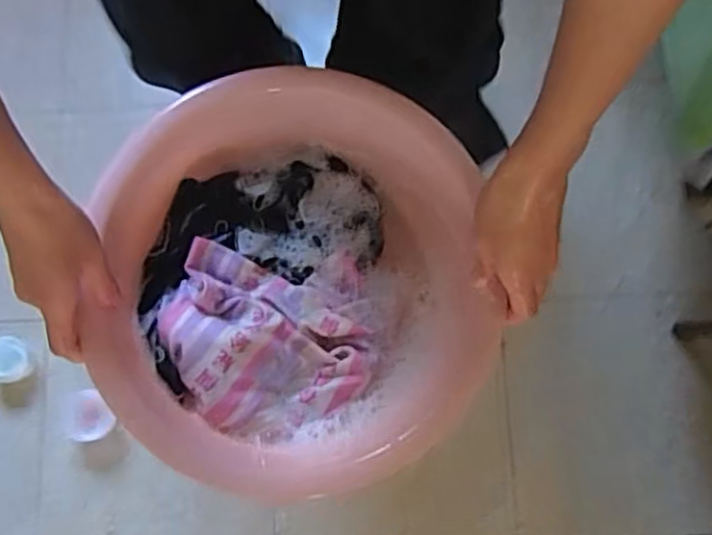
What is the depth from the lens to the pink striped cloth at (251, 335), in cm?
56.7
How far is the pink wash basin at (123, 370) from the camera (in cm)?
56.4
